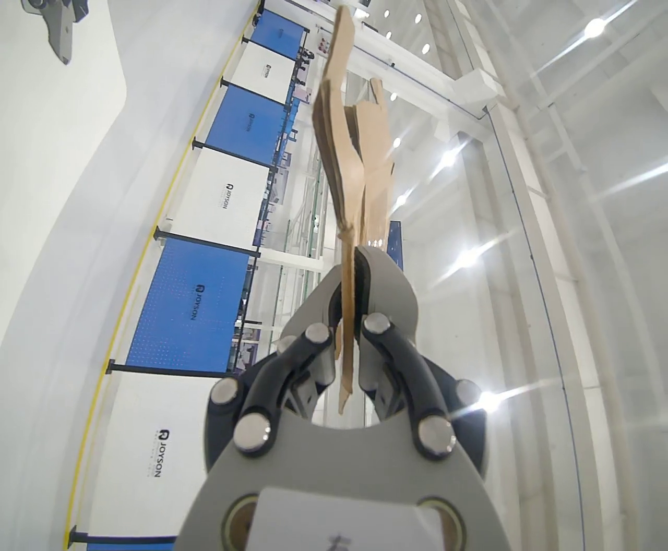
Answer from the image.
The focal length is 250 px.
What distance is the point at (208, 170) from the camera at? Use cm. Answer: 344.5 cm.
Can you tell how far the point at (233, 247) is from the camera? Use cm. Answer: 318.8 cm.
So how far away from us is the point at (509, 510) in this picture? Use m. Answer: 3.022 m.
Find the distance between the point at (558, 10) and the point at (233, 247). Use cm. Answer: 561.0 cm.
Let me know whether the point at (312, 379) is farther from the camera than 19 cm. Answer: No.
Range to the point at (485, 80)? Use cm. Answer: 393.2 cm.
